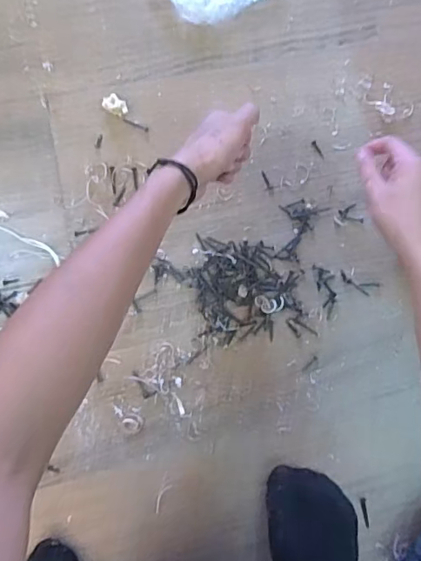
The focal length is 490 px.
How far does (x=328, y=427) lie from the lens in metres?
0.558

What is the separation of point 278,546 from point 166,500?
125 mm

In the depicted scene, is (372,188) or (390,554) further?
(390,554)

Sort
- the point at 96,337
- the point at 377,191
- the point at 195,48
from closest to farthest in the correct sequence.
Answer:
the point at 96,337, the point at 377,191, the point at 195,48

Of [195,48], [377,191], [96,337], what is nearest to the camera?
[96,337]

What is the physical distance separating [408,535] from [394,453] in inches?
3.31

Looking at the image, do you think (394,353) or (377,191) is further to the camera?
(394,353)

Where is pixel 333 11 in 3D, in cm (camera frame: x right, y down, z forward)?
(14.7, -32.4, 53.5)

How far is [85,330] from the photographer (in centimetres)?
30.2

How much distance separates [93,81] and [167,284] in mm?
243

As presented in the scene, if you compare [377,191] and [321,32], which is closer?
[377,191]

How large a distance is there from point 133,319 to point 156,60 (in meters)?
0.291

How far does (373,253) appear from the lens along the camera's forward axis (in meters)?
0.549

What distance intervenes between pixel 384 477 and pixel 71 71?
1.864 ft

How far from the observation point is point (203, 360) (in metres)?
0.552

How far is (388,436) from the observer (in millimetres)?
564

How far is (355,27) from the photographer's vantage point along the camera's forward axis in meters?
0.538

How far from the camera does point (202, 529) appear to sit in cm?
56.1

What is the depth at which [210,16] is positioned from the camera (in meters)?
0.522

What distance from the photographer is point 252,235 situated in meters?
0.547

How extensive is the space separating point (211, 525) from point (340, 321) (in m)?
0.251

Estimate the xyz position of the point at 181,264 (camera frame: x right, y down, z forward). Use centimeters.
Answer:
(-3.1, -2.0, 54.6)

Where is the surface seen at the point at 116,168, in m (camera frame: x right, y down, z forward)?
(-0.104, -0.126, 0.540)
